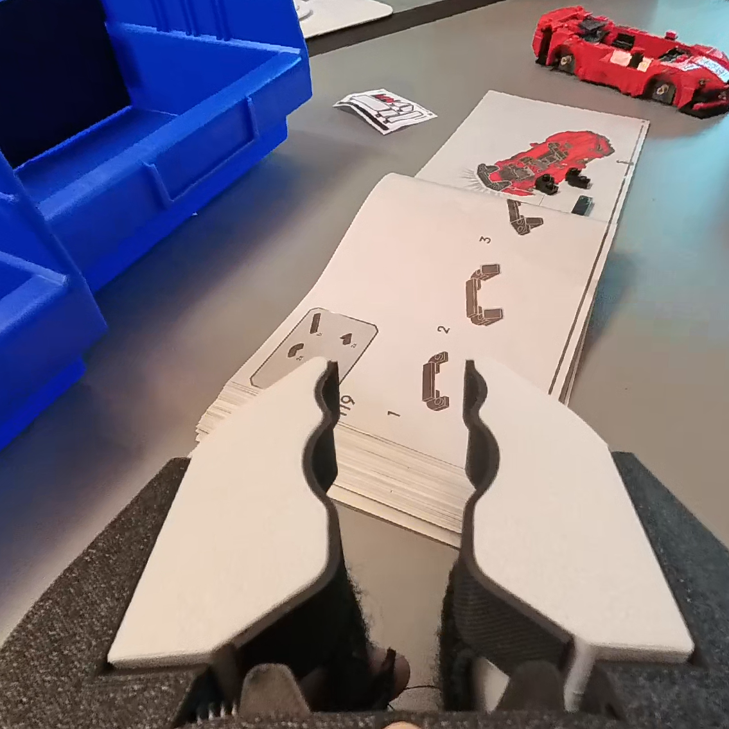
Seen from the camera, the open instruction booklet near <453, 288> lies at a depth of 24 cm.
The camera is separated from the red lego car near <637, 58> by 40 cm.
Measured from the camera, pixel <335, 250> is 29 cm away.
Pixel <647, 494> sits 8 cm from the camera.
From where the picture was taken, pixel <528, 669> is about 6 cm away.
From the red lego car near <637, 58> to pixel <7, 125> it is 44 cm.
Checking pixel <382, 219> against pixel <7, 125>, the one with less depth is pixel <382, 219>.
